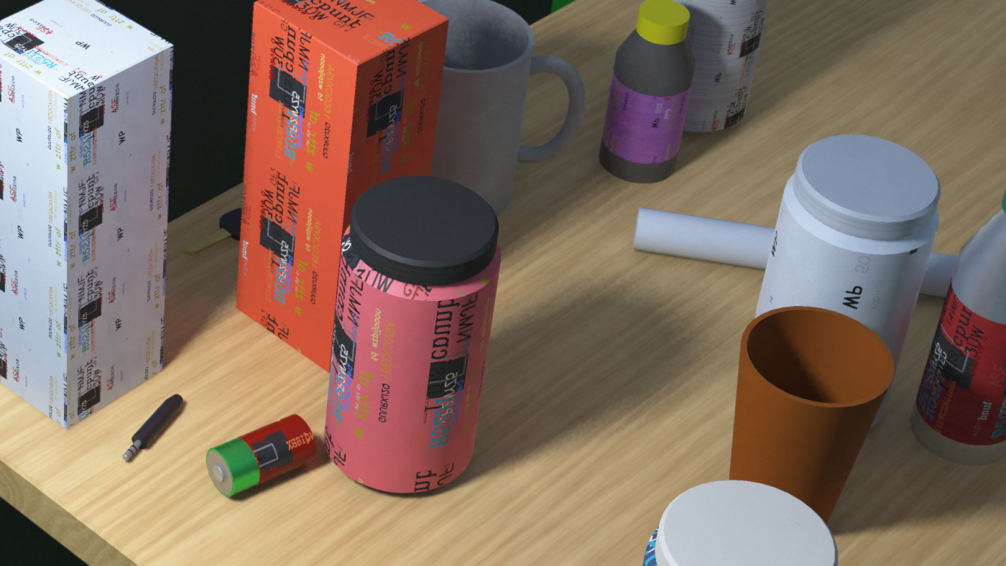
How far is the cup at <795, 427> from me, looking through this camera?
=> around 116 centimetres
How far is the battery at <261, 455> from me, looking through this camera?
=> around 119 centimetres
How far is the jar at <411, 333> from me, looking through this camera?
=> around 114 centimetres
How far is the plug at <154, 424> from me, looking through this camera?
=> around 122 centimetres
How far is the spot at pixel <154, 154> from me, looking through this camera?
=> around 117 centimetres
